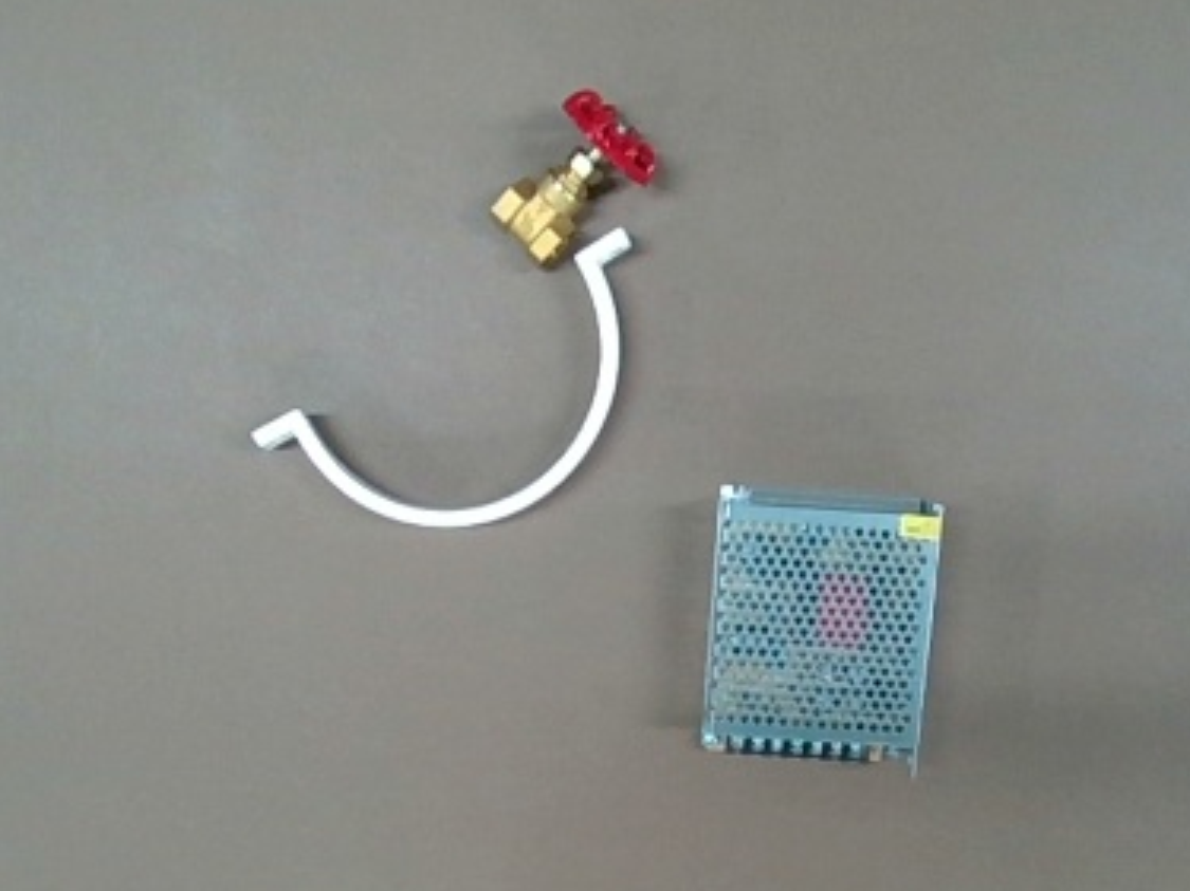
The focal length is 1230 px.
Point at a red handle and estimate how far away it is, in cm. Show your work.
Pixel: (598, 122)
Endpoints: (575, 95), (655, 176)
Size in pixels = sqrt((655 - 575)^2 + (176 - 95)^2) = 114 px
Real size: about 5.0 cm
Distance = focal length * real size / size in pixels = 1230 * 5.0 / 114 = 53.9 cm
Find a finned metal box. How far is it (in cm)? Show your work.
Pixel: (826, 581)
Endpoints: (812, 755), (831, 495)
Size in pixels = sqrt((831 - 812)^2 + (755 - 495)^2) = 261 px
Real size: about 12.2 cm
Distance = focal length * real size / size in pixels = 1230 * 12.2 / 261 = 57.5 cm
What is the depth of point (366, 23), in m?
0.569
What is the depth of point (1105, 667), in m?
0.605
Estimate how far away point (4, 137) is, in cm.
58.1
